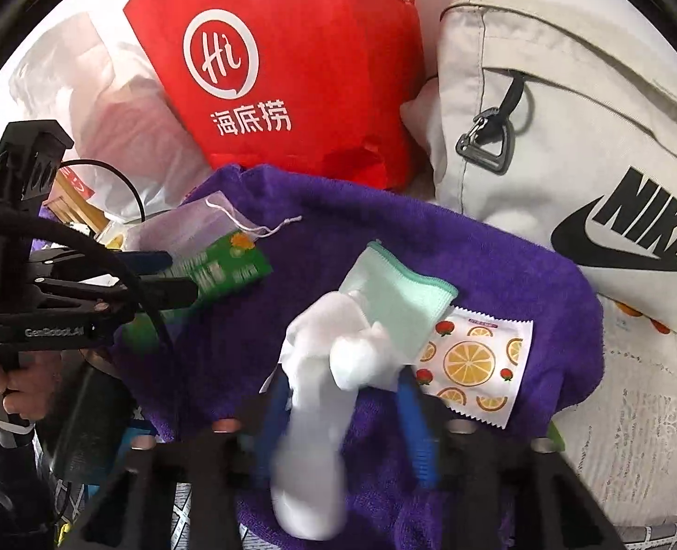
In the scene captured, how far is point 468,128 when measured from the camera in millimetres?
144

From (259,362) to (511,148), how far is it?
19.9cm

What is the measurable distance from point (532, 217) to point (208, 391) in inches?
9.10

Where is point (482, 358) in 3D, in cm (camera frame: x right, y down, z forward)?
(8.0, 4.5, 13.9)

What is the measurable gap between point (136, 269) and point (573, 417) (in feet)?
1.029

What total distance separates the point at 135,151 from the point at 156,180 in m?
0.048

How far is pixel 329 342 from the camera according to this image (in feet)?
0.367

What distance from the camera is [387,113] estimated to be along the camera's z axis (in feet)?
0.569

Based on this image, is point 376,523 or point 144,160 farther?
point 144,160

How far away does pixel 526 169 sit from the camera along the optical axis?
127 mm

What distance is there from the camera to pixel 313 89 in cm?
16.0

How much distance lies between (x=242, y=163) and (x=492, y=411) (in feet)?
0.947

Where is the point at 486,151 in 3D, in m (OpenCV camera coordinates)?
(0.085, -0.074, 0.140)

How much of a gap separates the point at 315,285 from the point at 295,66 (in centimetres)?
15.1

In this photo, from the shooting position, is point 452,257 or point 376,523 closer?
point 376,523

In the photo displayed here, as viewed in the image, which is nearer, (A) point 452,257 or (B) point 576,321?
(B) point 576,321

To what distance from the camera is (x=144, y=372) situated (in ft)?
0.516

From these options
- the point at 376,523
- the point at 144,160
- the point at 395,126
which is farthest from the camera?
the point at 144,160

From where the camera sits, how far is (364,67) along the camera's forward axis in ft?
0.452

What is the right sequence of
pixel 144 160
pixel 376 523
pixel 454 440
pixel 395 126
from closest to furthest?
pixel 454 440, pixel 376 523, pixel 395 126, pixel 144 160

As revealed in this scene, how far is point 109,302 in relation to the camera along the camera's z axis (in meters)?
0.110

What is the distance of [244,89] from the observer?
179 millimetres

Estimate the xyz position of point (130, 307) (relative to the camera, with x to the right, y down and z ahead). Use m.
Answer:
(-0.110, 0.014, 0.121)
